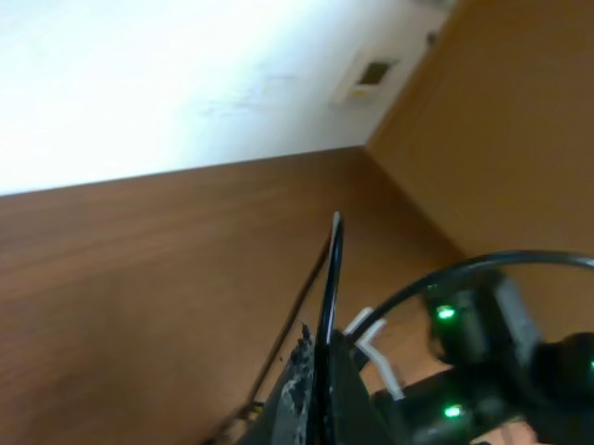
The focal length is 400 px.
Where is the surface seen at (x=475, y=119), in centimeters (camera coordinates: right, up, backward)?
(38.8, 22.4, -84.1)

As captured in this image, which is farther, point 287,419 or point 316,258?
point 316,258

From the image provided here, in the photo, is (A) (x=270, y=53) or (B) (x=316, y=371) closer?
(B) (x=316, y=371)

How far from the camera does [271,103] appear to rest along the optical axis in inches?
27.90

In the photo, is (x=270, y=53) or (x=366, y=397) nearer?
(x=366, y=397)

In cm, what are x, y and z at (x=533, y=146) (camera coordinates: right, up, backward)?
(47.4, 15.3, -76.5)

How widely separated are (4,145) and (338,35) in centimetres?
50.3

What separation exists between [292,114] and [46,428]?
596mm

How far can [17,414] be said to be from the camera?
0.392 metres

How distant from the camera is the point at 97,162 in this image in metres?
0.587

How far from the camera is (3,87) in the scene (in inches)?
17.27

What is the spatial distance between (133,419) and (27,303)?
6.85 inches

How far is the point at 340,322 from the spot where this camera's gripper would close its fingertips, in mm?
549

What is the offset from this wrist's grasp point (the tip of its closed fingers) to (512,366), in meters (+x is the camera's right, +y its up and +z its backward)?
(0.153, -0.073, -0.188)

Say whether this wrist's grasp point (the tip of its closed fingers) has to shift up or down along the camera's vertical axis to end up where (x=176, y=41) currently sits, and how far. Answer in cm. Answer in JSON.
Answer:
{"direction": "up", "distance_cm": 26.0}

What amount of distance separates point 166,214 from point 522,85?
27.92 inches

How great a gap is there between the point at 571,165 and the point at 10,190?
910 mm

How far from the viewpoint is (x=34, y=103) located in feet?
1.540

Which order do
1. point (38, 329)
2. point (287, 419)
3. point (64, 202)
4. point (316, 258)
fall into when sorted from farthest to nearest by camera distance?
point (316, 258)
point (64, 202)
point (38, 329)
point (287, 419)

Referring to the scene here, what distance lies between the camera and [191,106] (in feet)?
2.001

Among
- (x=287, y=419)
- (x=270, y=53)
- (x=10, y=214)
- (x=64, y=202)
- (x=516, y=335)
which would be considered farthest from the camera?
(x=270, y=53)

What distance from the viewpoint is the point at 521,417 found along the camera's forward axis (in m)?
0.285

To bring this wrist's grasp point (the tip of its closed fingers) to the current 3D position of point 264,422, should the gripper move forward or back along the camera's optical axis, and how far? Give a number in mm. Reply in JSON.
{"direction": "back", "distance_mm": 34}

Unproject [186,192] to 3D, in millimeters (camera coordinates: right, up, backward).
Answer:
(-180, 50, -675)

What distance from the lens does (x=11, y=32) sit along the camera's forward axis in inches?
16.00

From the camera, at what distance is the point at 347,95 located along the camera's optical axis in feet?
2.733

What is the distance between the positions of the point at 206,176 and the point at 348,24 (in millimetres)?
356
